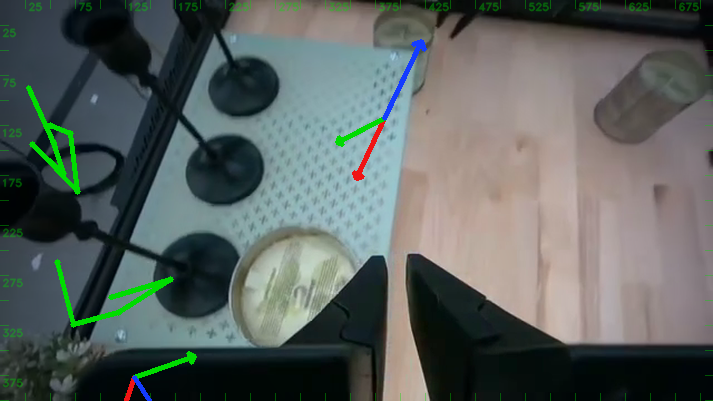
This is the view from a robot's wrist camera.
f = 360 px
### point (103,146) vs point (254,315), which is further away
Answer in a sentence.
My answer is point (103,146).

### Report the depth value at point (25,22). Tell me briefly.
Looks like 71.2 in.

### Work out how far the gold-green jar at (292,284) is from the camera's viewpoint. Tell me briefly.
About 8.5 in.

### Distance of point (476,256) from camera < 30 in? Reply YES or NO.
YES

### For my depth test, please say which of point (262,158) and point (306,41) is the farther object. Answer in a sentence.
Point (306,41) is the farther one.

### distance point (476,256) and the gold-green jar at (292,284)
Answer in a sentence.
That's roughly 11.0 in.

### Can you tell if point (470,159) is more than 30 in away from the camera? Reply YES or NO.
NO

